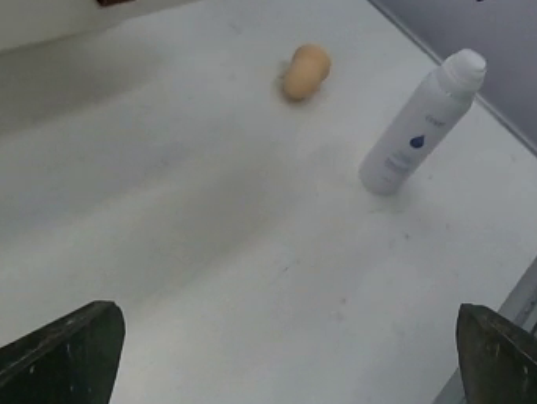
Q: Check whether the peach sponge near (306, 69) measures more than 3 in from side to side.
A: nope
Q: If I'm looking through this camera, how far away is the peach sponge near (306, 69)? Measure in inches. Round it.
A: approximately 22 in
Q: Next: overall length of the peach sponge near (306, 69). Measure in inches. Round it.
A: approximately 2 in
